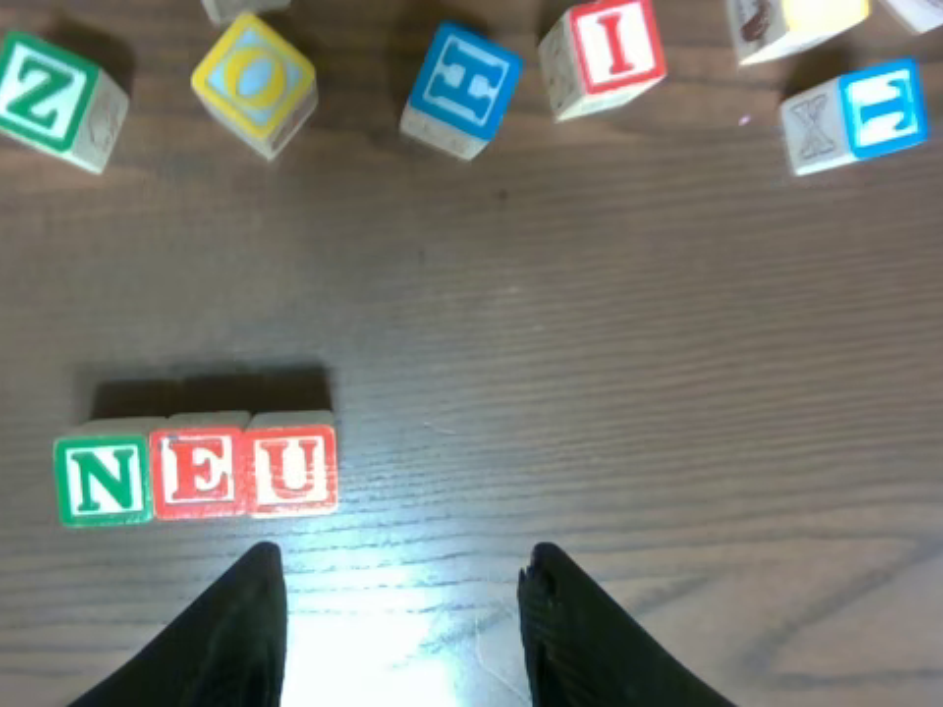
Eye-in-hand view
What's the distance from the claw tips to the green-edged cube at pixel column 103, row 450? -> 14.6 centimetres
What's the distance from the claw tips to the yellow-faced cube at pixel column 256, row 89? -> 16.5 centimetres
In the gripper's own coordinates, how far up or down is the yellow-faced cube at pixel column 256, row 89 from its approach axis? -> up: 5.9 centimetres
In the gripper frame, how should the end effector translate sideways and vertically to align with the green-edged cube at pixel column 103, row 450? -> left: 9.5 centimetres, then down: 4.7 centimetres
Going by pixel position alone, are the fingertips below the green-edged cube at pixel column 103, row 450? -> yes
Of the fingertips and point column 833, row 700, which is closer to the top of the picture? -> the fingertips
